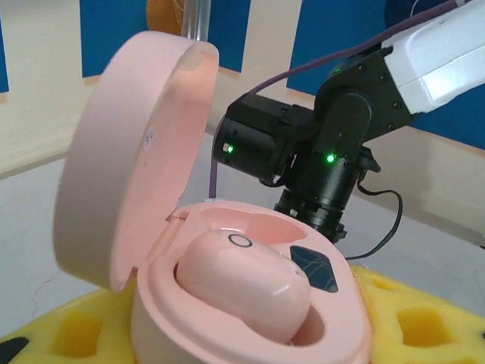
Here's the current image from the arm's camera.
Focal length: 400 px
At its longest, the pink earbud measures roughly 2.1 centimetres.
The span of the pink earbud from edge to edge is 1.2 centimetres.
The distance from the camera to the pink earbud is 5.8 centimetres.
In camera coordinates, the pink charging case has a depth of 4.5 centimetres.
